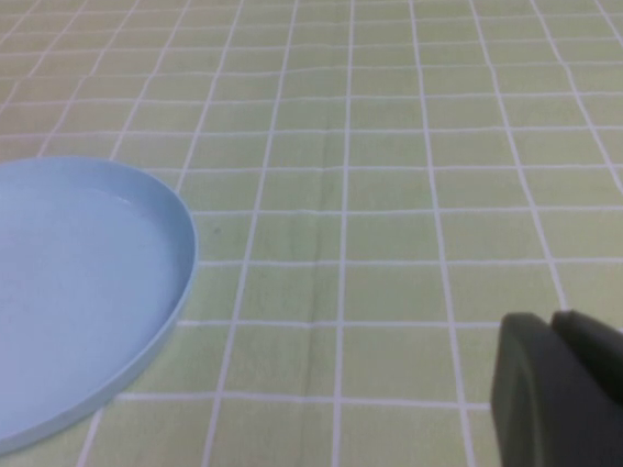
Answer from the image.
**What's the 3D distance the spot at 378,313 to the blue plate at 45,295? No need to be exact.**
162 millimeters.

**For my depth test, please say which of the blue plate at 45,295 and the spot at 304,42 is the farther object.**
The spot at 304,42.

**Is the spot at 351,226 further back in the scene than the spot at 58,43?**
No.

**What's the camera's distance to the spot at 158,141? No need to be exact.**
427 millimeters.

